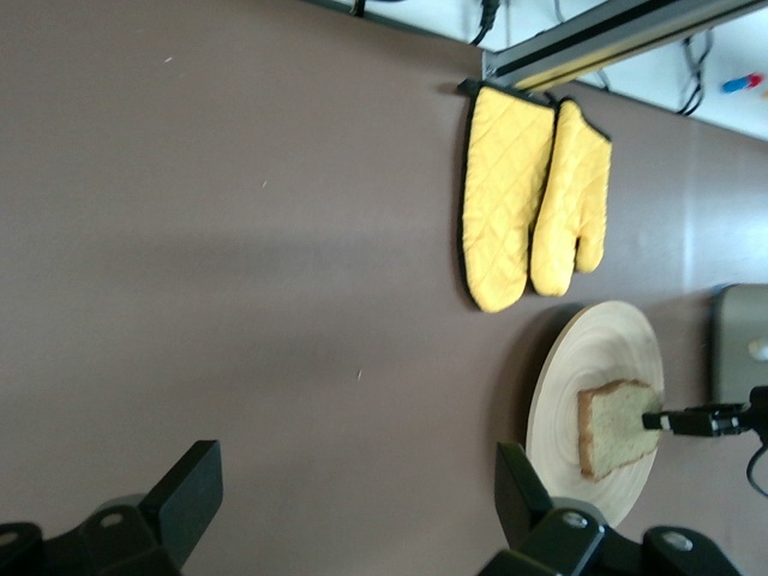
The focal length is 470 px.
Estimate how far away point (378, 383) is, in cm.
43.0
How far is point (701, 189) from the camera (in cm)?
80.4
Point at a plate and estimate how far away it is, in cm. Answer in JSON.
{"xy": [609, 345], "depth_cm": 64.6}
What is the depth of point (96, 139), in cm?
29.7
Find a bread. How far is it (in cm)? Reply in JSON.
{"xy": [615, 441], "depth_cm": 60.8}
